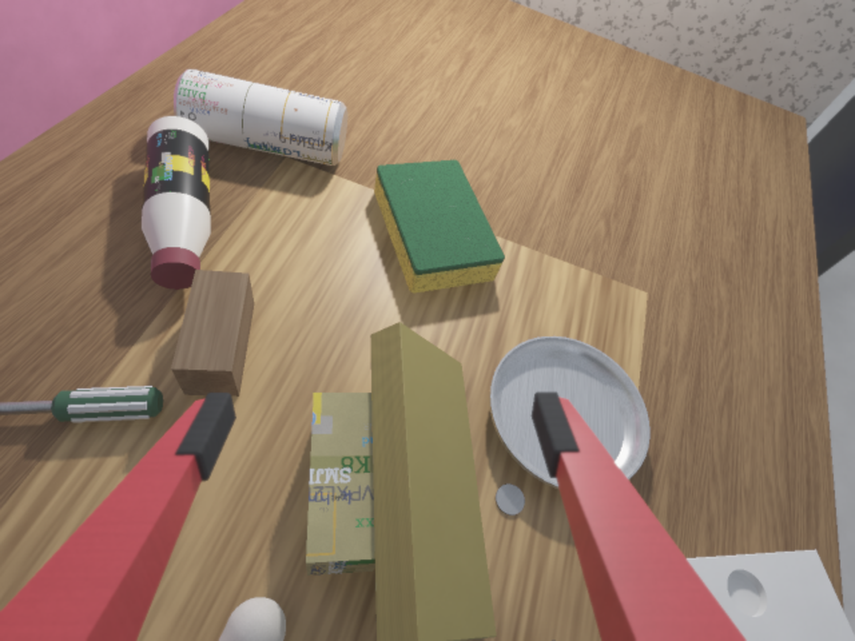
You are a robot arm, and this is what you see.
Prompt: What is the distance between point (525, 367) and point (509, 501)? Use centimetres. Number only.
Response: 9.7

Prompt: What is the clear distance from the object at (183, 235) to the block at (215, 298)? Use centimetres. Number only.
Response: 0.6

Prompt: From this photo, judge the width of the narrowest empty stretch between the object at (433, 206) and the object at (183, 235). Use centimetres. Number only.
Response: 13.2

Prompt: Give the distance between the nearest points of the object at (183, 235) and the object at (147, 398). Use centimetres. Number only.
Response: 7.4

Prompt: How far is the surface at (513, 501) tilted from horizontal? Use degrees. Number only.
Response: 0

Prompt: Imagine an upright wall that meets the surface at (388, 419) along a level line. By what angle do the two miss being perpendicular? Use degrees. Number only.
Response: 44

